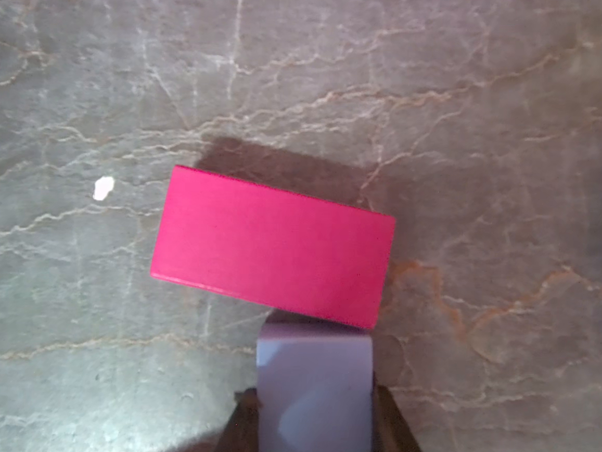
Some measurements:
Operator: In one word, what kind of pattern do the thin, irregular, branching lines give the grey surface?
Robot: Veined
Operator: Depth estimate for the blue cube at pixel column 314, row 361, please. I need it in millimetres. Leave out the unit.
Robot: 92
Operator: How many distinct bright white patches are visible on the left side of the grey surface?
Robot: One patch
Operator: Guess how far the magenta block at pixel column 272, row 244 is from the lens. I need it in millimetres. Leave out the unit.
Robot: 92
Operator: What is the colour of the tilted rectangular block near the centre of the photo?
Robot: Bright pink, or magenta
